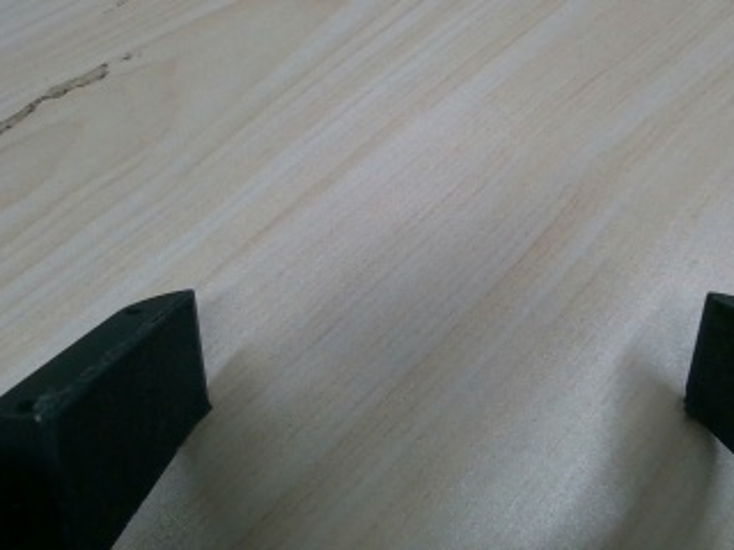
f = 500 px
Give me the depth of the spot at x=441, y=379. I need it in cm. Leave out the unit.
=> 10
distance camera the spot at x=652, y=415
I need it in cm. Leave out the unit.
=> 9
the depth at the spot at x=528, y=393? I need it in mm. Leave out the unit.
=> 95
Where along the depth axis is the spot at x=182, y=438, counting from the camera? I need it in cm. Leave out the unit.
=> 8
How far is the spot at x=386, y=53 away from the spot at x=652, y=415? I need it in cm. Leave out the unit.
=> 11
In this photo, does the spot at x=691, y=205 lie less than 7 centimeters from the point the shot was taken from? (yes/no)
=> No
